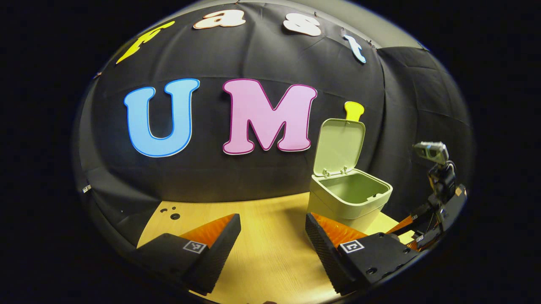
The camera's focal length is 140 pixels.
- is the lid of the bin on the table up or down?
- up, bin is open
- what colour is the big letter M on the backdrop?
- The M is pink.
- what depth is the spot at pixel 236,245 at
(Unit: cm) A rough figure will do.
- 36 cm.
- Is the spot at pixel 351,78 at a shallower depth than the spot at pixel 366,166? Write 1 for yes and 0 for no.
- 1
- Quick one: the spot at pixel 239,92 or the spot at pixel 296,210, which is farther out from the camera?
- The spot at pixel 296,210.
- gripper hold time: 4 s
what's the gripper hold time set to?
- The gripper hold time is 4 s.
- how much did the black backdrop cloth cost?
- can't tell from the photo
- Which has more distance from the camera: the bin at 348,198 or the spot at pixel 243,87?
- The bin at 348,198.
